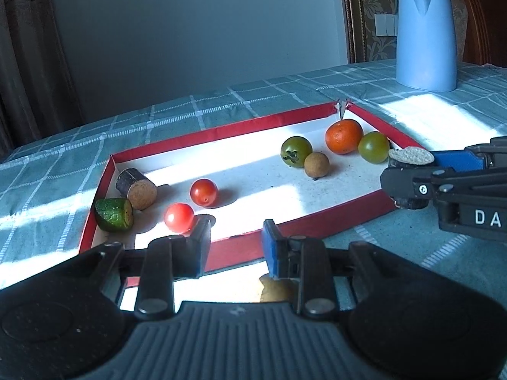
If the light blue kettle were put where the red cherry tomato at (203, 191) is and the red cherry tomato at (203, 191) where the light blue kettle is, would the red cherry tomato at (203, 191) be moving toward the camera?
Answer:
no
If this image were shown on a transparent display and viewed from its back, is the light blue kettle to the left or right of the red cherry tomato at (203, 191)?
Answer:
left
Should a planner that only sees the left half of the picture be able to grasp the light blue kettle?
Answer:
no
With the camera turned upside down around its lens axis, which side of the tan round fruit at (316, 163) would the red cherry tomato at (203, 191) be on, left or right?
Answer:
right
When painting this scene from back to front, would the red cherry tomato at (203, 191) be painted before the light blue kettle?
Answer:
no
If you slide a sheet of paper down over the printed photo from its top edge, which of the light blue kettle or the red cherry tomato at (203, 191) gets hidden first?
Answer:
the light blue kettle
